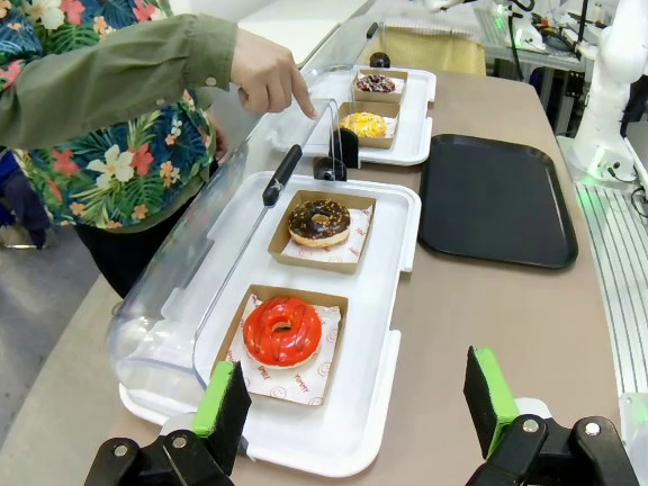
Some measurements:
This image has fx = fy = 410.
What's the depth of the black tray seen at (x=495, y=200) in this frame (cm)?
65.6

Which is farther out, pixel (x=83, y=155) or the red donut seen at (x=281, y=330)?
pixel (x=83, y=155)

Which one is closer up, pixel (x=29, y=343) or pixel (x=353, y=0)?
pixel (x=29, y=343)

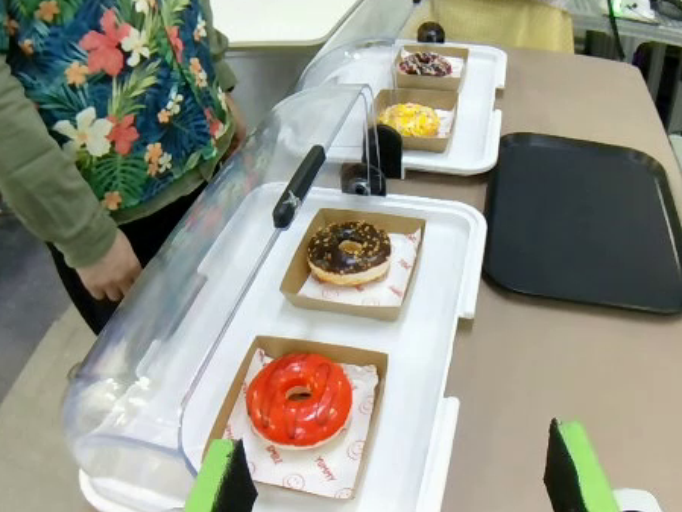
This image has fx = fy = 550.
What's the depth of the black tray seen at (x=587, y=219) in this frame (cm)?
65.7

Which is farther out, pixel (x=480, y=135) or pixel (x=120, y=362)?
pixel (x=480, y=135)

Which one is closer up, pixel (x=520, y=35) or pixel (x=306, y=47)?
pixel (x=306, y=47)

